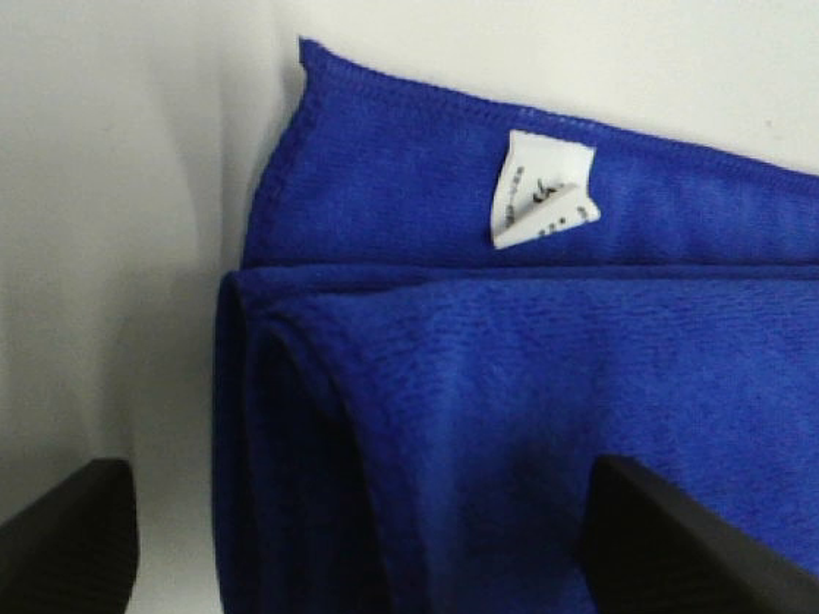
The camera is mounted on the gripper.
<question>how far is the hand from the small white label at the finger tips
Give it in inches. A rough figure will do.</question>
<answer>3 inches</answer>
